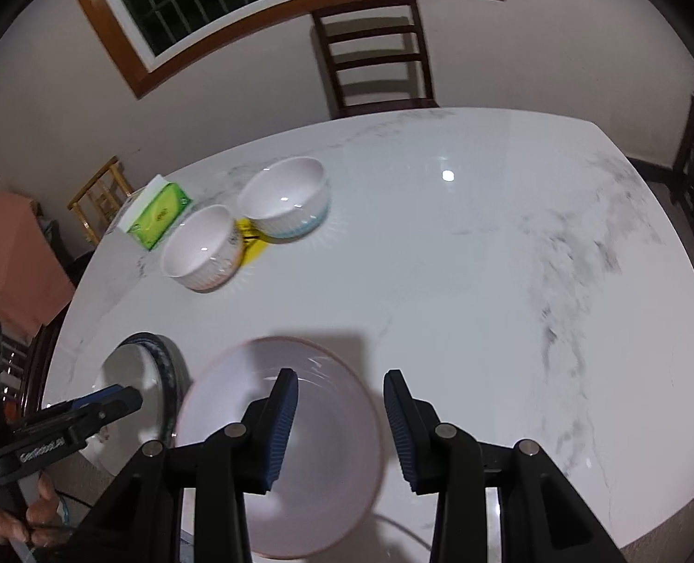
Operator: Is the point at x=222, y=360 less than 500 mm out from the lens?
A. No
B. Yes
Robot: B
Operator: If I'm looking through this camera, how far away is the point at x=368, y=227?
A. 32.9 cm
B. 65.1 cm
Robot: A
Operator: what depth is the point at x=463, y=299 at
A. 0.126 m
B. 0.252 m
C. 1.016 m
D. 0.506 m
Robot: B
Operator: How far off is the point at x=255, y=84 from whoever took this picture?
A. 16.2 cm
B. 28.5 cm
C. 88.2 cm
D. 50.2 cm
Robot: C
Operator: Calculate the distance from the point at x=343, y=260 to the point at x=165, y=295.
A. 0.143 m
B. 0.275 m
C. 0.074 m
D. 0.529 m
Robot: B
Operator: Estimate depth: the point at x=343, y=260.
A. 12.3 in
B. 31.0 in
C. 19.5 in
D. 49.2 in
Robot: A
